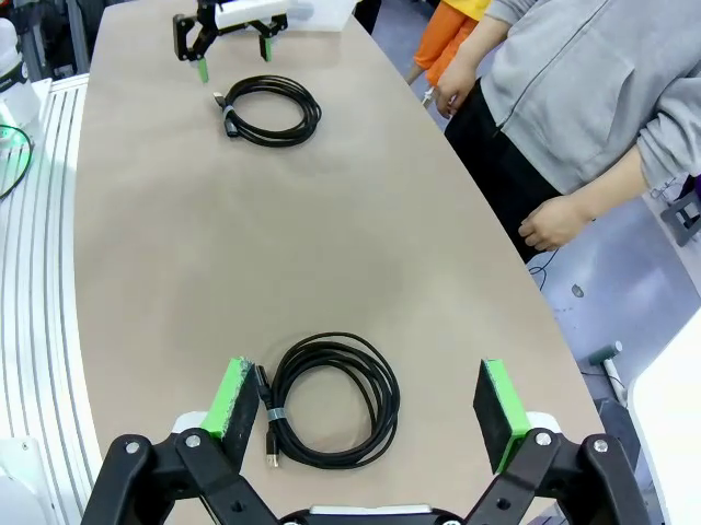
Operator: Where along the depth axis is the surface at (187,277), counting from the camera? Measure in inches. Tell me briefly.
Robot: The surface at (187,277) is at a depth of 16.6 in.
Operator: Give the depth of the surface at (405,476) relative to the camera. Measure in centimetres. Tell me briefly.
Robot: Relative to the camera, the surface at (405,476) sits at a depth of 37.7 cm.
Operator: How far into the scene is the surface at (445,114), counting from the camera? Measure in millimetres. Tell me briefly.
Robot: In camera coordinates, the surface at (445,114) has a depth of 886 mm.
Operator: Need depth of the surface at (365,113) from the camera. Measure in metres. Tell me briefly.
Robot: Relative to the camera, the surface at (365,113) sits at a depth of 0.635 m.
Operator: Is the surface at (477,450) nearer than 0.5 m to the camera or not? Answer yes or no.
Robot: Yes
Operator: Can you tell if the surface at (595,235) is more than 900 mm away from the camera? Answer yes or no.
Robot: Yes
